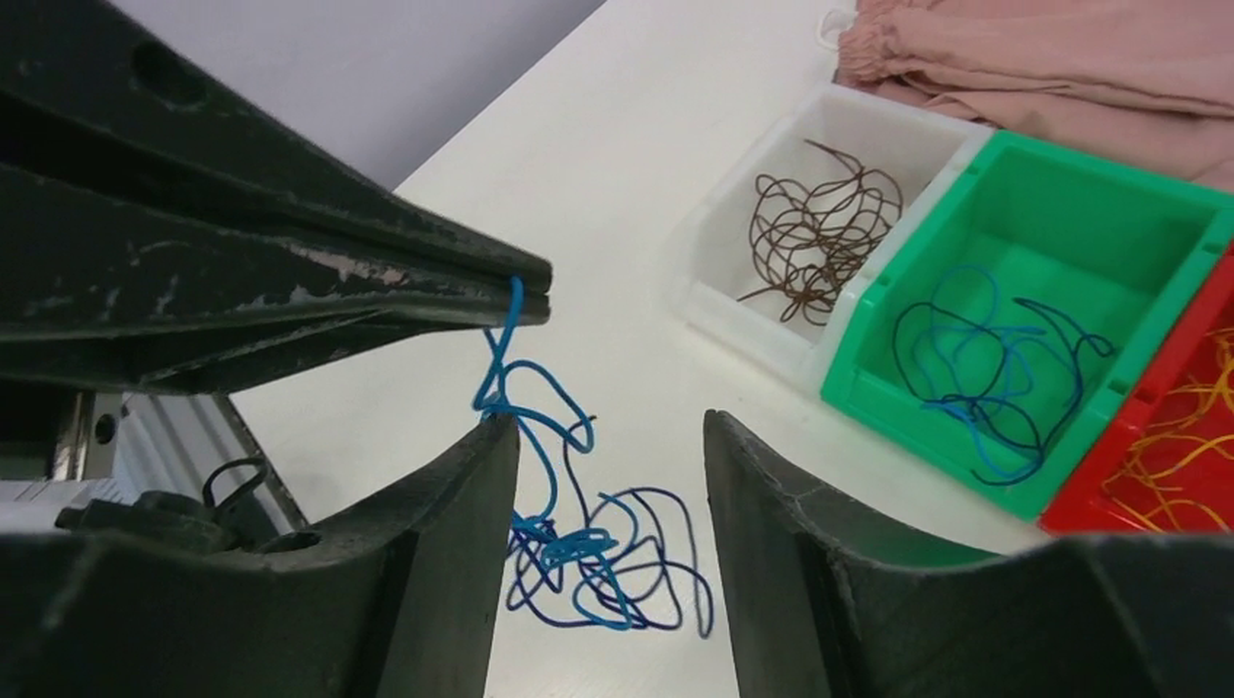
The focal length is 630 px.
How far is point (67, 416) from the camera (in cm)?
11.8
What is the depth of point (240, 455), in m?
0.521
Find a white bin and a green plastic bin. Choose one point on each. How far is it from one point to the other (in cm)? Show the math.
White bin: pixel (905, 141), depth ≈ 40.2 cm
Green plastic bin: pixel (1099, 236), depth ≈ 35.5 cm
Difference across the image ≈ 11.3 cm
Depth difference = 40.2 − 35.5 = 4.7 cm
Straight-line distance = √(difference across the image² + depth difference²) = √(11.3² + 4.7²) = 12.2 cm
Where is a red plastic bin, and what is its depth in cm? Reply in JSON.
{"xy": [1108, 500], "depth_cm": 28.2}
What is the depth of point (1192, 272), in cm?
28.9
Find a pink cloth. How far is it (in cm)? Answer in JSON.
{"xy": [1099, 76], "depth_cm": 36.8}
